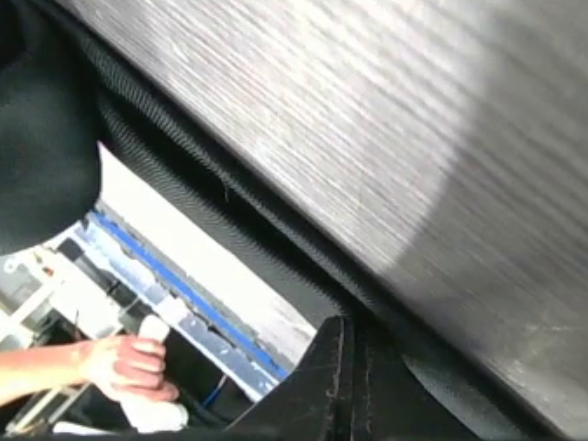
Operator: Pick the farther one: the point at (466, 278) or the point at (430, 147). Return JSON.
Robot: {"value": "point at (466, 278)"}
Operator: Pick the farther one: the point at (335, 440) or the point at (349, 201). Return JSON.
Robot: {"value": "point at (349, 201)"}
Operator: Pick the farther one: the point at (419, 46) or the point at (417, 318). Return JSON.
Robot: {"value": "point at (417, 318)"}
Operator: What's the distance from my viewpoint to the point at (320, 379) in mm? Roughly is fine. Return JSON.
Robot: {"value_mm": 105}
